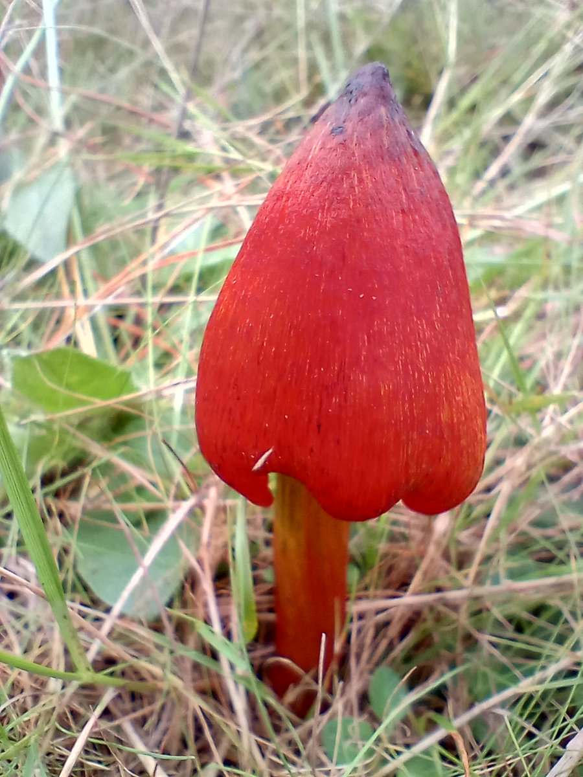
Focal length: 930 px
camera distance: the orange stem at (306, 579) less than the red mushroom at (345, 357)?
Nope
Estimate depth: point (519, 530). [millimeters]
141 mm
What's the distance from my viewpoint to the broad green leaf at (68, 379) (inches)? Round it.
5 in
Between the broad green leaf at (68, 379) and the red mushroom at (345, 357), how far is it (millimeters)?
58 mm
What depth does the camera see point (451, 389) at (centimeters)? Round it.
10 cm
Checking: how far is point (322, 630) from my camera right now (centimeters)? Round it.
13 cm
